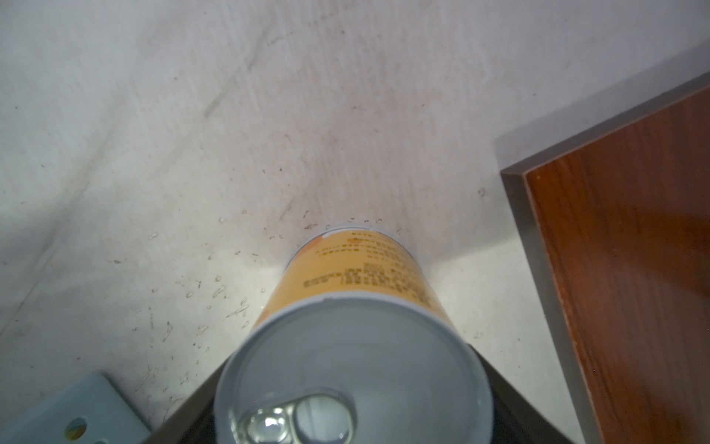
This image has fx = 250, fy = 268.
(1) How far is it from the surface at [237, 323] over to the surface at [495, 157]?
Solution: approximately 5.8 inches
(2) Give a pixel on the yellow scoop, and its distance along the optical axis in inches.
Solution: The camera can't see the yellow scoop from here.
(3) Please determine how far apart the surface at [64, 69] and the orange can located at [345, 345] are.
Solution: approximately 6.2 inches
(4) Roughly how far is the surface at [169, 406] from the surface at [149, 313] in the actual scene?
Solution: approximately 2.2 inches
